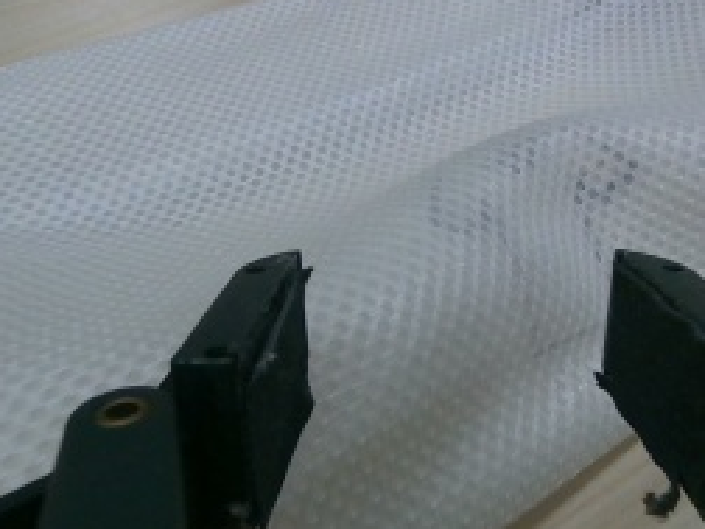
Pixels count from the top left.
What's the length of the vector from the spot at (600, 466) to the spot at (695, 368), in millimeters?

It's about 89 millimeters.

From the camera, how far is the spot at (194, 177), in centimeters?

That's 20.6 centimeters.

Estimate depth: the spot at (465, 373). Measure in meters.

Close to 0.137 meters.

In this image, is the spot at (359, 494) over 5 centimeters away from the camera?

yes

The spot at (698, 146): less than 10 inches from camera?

yes

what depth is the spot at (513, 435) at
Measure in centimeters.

I'd estimate 14.2 centimeters.

